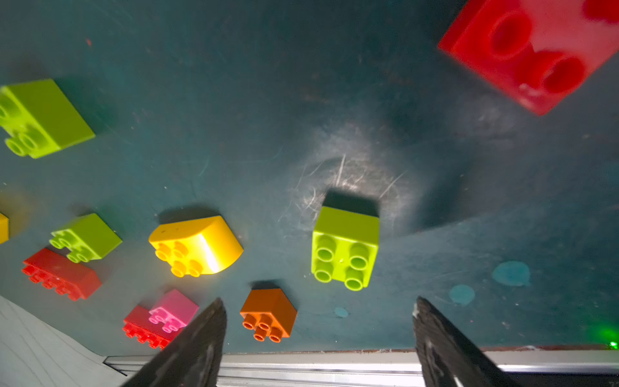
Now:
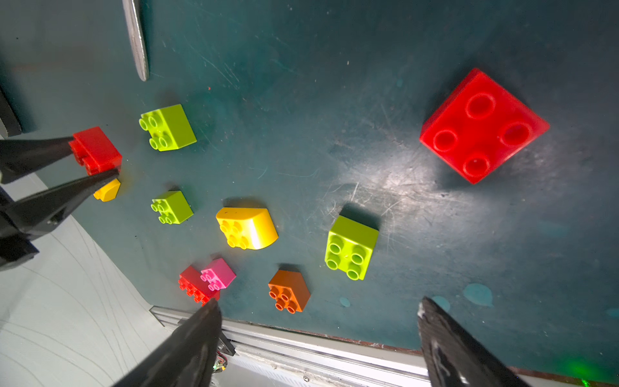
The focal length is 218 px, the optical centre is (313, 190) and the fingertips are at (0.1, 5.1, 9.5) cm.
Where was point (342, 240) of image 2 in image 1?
[334, 240]
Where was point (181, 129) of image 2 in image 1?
[61, 119]
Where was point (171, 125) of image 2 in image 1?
[38, 113]
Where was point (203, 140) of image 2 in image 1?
[105, 132]
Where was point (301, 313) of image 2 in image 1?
[288, 337]
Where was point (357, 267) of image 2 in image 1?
[358, 273]
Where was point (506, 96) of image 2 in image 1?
out of view
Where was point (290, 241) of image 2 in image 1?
[261, 252]
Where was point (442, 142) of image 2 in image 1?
[504, 40]
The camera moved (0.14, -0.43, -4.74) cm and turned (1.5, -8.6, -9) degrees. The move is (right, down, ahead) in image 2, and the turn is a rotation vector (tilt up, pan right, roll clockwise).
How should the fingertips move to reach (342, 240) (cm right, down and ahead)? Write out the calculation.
Match in image 1: (334, 240)
Lens distortion: small
Without the rotation = (334, 240) rotated by (-1.5, 8.6, 9) degrees = (359, 253)
Shift in x = 359 - 342 = 17 px
Pixels from centre = 359 - 313 = 46 px
Depth = (focal length * move right - pixels from centre * move ahead) / shift = (218 * 0.14 - 46 * (-4.74)) / 17 = (30.52 - (-218.04)) / 17 = 248.56 / 17 = 14.6 cm
Right of the camera ≈ 1.9 cm
Down from the camera ≈ 3.2 cm
From the fingertips = (right, down, depth) - fingertips = (1.9, 3.2, 14.6) - (0.1, 5.1, 9.5) = (1.8, -1.9, 5.1) cm
If I closed now, would that point be between the fingertips? no
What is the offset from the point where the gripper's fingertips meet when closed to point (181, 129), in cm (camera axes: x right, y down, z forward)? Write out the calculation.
Match in image 1: (61, 119)
Lens distortion: small
Without the rotation = (61, 119) rotated by (-1.5, 8.6, 9) degrees = (139, 104)
Shift in x = 139 - 181 = -42 px
Pixels from centre = 139 - 313 = -174 px
Depth = (focal length * move right - pixels from centre * move ahead) / shift = (218 * 0.14 - (-174) * (-4.74)) / (-42) = (30.52 - 824.76) / (-42) = -794.24 / (-42) = 18.9 cm
Right of the camera ≈ -11.6 cm
Down from the camera ≈ -4.9 cm
From the fingertips = (right, down, depth) - fingertips = (-11.6, -4.9, 18.9) - (0.1, 5.1, 9.5) = (-11.7, -10.0, 9.4) cm
If I closed now, would that point be between the fingertips? no
